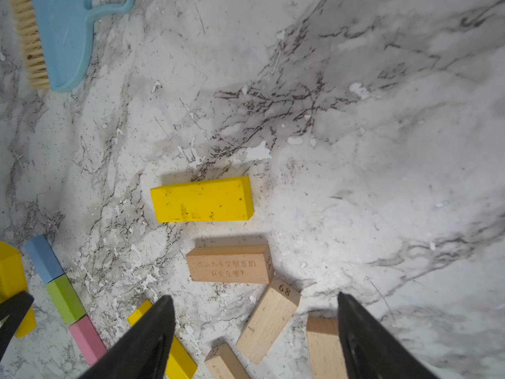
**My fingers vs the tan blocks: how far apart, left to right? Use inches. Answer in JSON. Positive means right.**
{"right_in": -0.7}

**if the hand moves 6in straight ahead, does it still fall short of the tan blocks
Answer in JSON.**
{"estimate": false}

